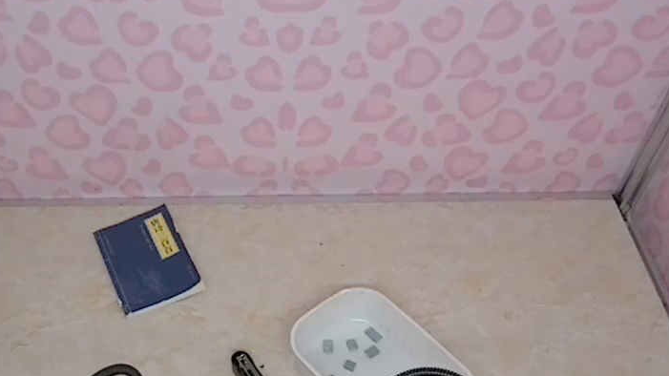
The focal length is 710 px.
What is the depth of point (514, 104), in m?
1.128
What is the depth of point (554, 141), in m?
1.183
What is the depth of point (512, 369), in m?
1.016
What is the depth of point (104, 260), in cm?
115.0
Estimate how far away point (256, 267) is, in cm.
115.1
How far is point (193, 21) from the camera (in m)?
1.017
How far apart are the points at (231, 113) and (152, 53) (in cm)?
15.7
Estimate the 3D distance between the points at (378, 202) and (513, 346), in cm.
34.1
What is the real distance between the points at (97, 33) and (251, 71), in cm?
23.0
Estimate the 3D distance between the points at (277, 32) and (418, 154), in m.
0.336
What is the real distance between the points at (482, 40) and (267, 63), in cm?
31.5
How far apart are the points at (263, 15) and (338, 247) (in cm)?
38.5
